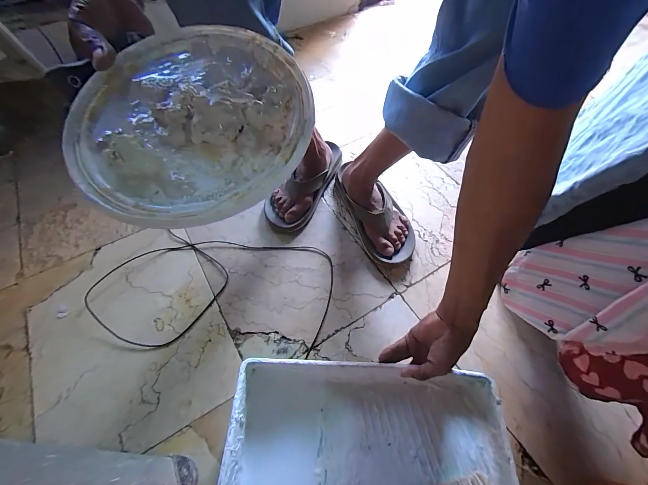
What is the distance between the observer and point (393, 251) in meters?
0.565

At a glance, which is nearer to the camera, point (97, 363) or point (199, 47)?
point (199, 47)

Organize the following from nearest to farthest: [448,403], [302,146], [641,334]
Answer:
1. [302,146]
2. [641,334]
3. [448,403]

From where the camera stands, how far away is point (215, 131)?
7.75 inches

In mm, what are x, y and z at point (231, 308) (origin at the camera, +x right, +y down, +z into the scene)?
(-169, 122, 524)

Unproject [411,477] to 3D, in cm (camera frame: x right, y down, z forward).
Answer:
(11.3, 30.2, 36.7)

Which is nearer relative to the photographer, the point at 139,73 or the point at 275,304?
the point at 139,73

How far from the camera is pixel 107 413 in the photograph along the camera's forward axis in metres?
0.434

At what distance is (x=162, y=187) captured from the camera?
7.69 inches

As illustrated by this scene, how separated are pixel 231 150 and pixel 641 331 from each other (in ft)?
1.298

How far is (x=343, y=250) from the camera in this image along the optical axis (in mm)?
595

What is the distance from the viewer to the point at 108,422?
42.7 centimetres

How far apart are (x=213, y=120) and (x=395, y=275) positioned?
45.7 cm

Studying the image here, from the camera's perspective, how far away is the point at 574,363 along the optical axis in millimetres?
396

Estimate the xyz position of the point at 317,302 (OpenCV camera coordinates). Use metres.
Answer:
(-0.013, 0.112, 0.536)

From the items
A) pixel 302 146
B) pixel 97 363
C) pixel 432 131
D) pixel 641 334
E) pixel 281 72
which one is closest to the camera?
pixel 302 146

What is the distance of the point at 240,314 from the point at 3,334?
1.352 ft

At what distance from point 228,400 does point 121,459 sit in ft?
0.527

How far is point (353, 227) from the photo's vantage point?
614 mm

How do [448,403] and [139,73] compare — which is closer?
[139,73]

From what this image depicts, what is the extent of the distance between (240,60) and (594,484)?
2.185ft

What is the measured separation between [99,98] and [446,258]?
1.924 feet

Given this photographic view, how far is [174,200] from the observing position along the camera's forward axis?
191mm
